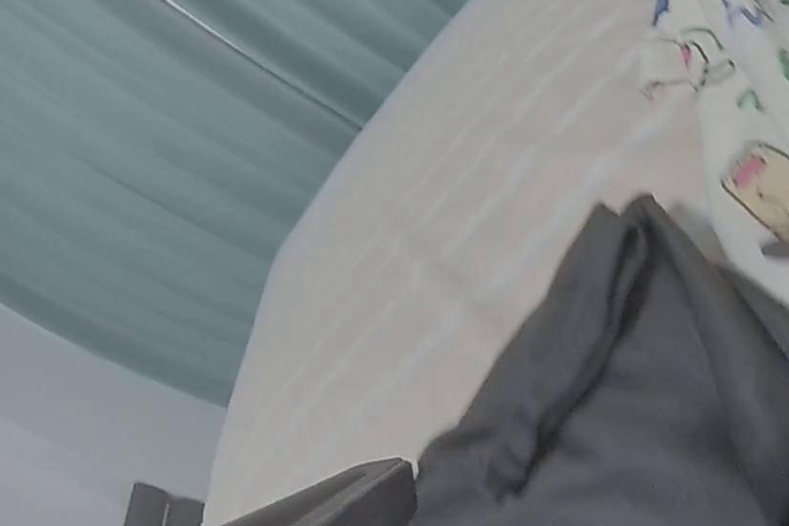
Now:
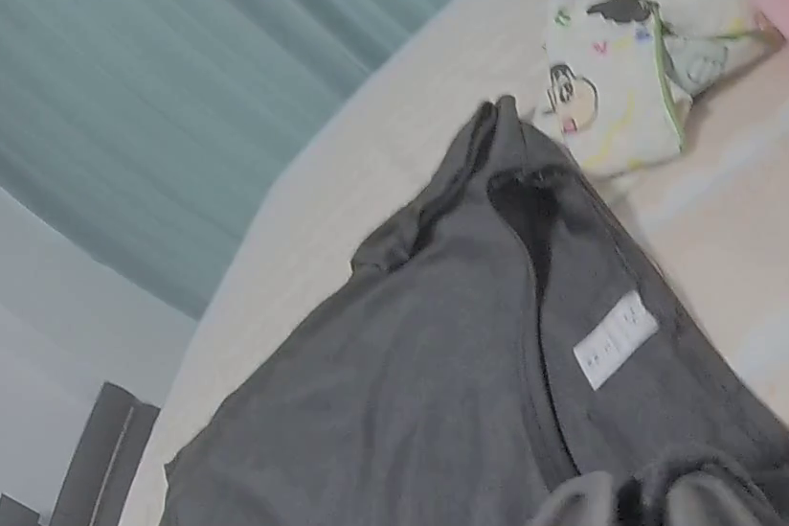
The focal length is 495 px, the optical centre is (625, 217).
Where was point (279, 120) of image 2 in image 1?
[275, 187]
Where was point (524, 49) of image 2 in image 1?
[599, 98]
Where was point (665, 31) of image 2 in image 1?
out of view
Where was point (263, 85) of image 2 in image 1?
[252, 153]
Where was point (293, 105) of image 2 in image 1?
[288, 170]
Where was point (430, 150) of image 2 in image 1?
[493, 261]
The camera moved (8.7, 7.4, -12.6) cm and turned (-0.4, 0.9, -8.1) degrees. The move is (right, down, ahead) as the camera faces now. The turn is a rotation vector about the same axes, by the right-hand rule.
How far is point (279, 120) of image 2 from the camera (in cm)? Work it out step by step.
In image 1: (275, 187)
Lens distortion: too large to triangulate
Depth by eye: about 150.5 cm
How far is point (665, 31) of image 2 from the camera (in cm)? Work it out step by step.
In image 1: out of view, so can't triangulate
Depth by eye: about 22.6 cm
